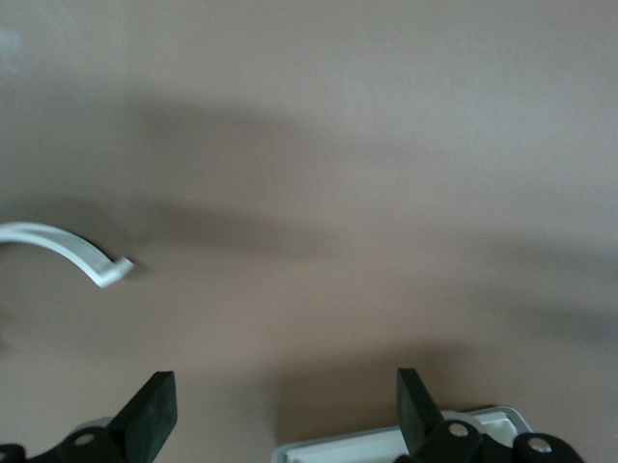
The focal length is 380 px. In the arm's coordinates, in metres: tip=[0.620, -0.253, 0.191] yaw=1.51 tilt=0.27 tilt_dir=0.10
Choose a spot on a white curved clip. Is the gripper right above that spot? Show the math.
White curved clip: at (84, 255)
Spot straight below the gripper: (290, 230)
Offset right in the image ≈ -0.183 m
Offset up in the image ≈ -0.010 m
Image right, in the arm's axes = (cos(yaw), sin(yaw)) = (cos(1.51), sin(1.51)) = (0.061, 0.998)
Image up, in the arm's axes = (-sin(yaw), cos(yaw)) = (-0.998, 0.061)
Move = offset right × image right + offset up × image up = -0.183 × (0.061, 0.998) + (-0.010) × (-0.998, 0.061) = (-0.001, -0.183) m
New position = tip + move = (0.620, -0.253) + (-0.001, -0.183) = (0.619, -0.436) m
Length of the move = √((-0.001)² + (-0.183)²) = 0.183 m
Lined up (within 0.02 m)? 0.183 ≥ 0.02, so no
